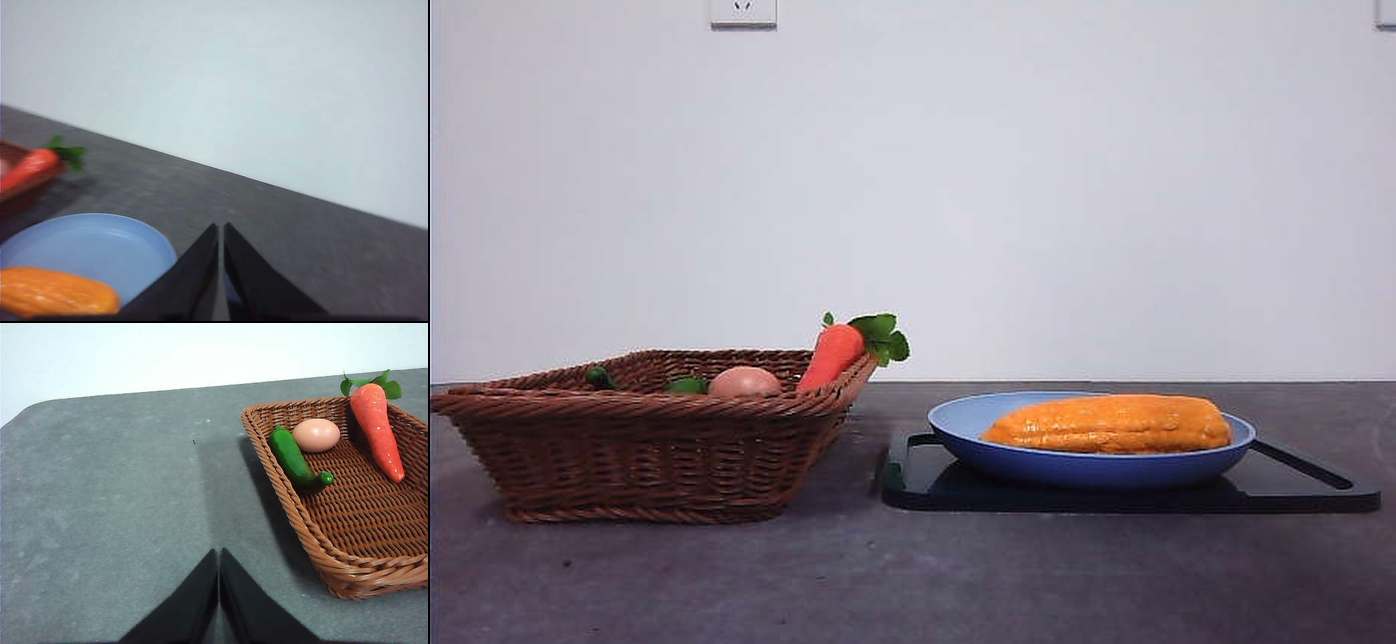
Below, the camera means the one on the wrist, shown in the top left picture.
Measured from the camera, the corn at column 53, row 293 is 11 inches away.
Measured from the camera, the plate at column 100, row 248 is 16 inches away.
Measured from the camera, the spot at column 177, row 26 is 26 inches away.
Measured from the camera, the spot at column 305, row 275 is 18 inches away.
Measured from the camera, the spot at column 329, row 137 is 26 inches away.
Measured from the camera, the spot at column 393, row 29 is 22 inches away.
